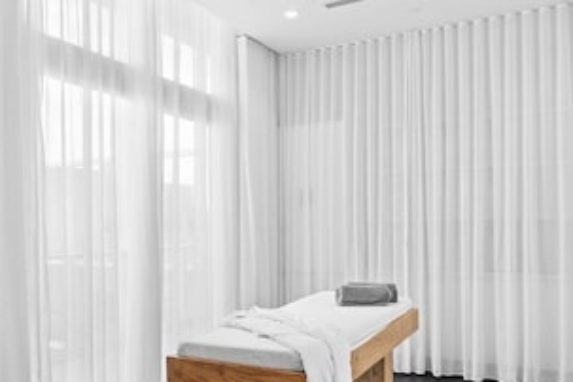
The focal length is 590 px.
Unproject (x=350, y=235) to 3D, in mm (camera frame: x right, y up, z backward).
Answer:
(529, -392, -5236)

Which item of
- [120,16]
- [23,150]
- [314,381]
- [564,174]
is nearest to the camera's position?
[314,381]

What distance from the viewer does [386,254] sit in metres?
5.10

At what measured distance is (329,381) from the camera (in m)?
2.41

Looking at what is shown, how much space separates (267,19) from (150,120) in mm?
1460

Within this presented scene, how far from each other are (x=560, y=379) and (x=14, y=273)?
3839 mm

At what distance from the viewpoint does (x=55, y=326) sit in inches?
120

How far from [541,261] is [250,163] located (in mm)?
2353

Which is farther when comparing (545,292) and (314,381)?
(545,292)

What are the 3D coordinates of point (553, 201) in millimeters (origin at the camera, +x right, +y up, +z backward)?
(1916, -88, -4661)

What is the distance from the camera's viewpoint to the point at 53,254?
306 cm

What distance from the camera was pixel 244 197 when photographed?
5.01 metres

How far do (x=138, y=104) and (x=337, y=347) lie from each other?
2.08 m

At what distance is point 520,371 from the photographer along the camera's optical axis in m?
4.68

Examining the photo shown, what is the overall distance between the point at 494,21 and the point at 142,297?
3.41 meters

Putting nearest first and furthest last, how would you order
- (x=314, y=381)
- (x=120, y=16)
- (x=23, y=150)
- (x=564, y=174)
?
(x=314, y=381) → (x=23, y=150) → (x=120, y=16) → (x=564, y=174)

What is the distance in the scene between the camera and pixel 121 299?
12.0ft

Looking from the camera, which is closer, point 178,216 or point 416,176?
point 178,216

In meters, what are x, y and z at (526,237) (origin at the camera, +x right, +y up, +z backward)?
(1.74, -0.35, -4.67)

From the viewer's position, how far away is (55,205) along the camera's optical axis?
3.08m

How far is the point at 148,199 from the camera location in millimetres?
3767

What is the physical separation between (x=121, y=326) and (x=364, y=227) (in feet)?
7.75
